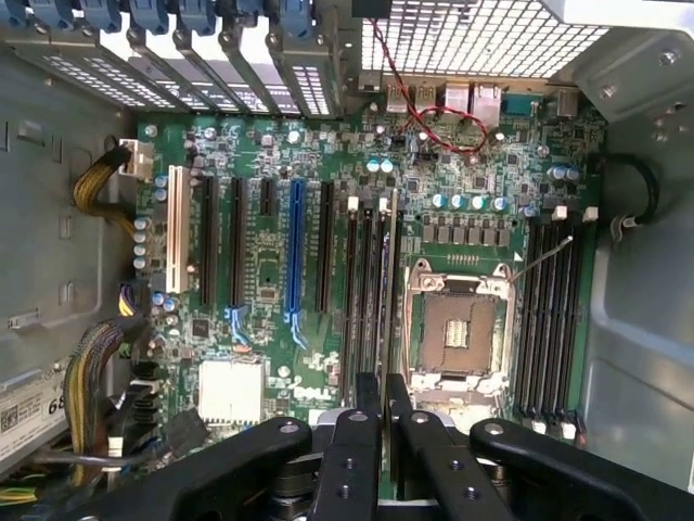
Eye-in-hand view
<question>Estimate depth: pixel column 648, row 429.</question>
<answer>0.233 m</answer>
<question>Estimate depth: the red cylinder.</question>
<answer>I can't spot any red cylinder.</answer>
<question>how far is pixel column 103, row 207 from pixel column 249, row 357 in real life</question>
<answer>0.138 m</answer>
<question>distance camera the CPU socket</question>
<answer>0.300 m</answer>
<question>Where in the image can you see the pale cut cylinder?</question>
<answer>The camera can't see the pale cut cylinder from here.</answer>
